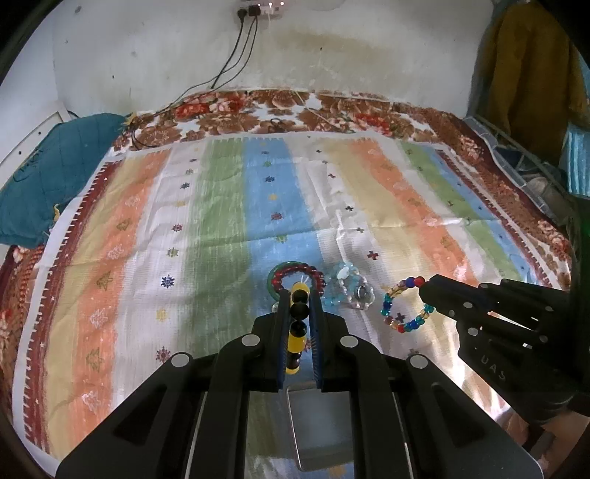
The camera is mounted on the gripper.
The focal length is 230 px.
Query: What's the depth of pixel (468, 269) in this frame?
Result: 36.6 cm.
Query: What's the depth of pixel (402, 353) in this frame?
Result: 25.9 cm.
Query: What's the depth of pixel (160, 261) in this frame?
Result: 32.1 cm.
